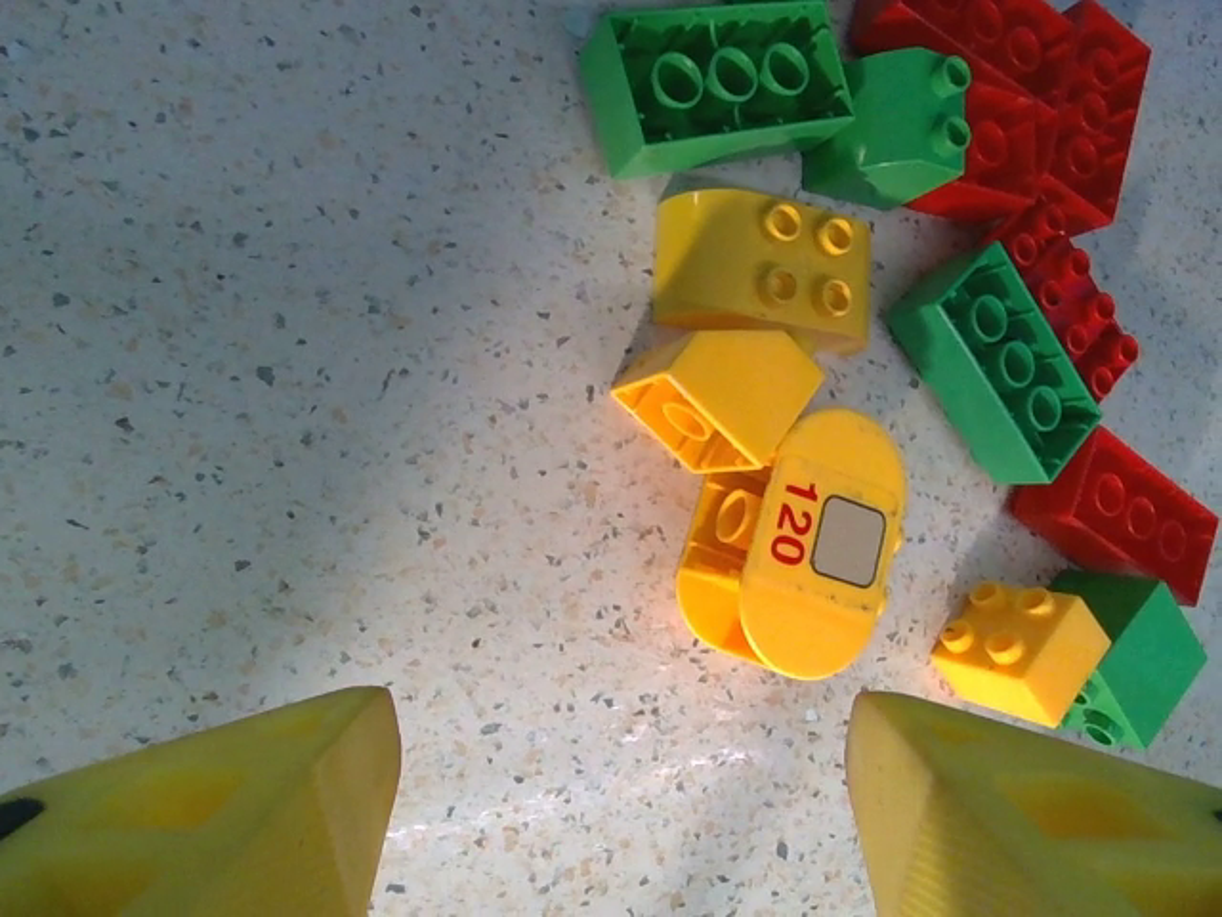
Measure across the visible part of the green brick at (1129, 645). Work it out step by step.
Actual size ≈ 4.8 cm
Edges: (1125, 577), (1137, 747)
Size in pixels = √((1137 − 1125)² + (747 − 577)²) = 170 px
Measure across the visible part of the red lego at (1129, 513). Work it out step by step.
Actual size ≈ 3.7 cm
Edges: (1088, 568), (1160, 475)
Size in pixels = √((1160 − 1088)² + (568 − 475)²) = 118 px
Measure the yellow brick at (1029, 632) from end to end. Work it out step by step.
Actual size ≈ 3.8 cm
Edges: (982, 705), (1055, 593)
Size in pixels = √((1055 − 982)² + (705 − 593)²) = 134 px
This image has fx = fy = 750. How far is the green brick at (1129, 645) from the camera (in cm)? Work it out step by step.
Distance = focal length × actual size ÷ size in pixels = 750 × 4.8 ÷ 170 = 21.2 cm
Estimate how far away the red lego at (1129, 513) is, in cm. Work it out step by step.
Distance = focal length × actual size ÷ size in pixels = 750 × 3.7 ÷ 118 = 23.5 cm
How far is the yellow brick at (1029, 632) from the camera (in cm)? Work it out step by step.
Distance = focal length × actual size ÷ size in pixels = 750 × 3.8 ÷ 134 = 21.3 cm
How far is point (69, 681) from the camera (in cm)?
14.1
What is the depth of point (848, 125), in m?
0.195
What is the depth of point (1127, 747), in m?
0.250
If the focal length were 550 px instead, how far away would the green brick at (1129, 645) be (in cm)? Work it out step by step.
Distance = focal length × actual size ÷ size in pixels = 550 × 4.8 ÷ 170 = 15.5 cm
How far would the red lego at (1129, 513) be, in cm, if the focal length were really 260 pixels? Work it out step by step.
Distance = focal length × actual size ÷ size in pixels = 260 × 3.7 ÷ 118 = 8.2 cm
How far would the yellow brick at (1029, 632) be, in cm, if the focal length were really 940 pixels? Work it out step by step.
Distance = focal length × actual size ÷ size in pixels = 940 × 3.8 ÷ 134 = 26.7 cm
